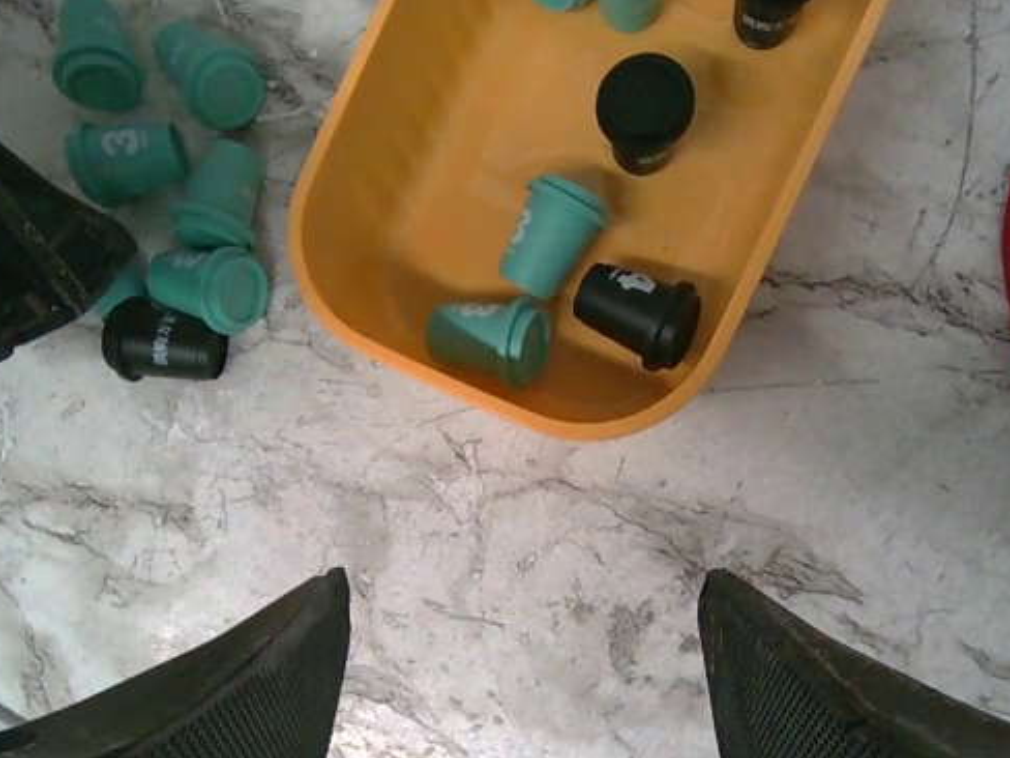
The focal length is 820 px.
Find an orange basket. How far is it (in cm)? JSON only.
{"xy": [470, 92], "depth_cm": 34.6}
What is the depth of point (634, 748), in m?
0.329
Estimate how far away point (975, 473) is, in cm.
31.4
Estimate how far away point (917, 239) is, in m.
0.322
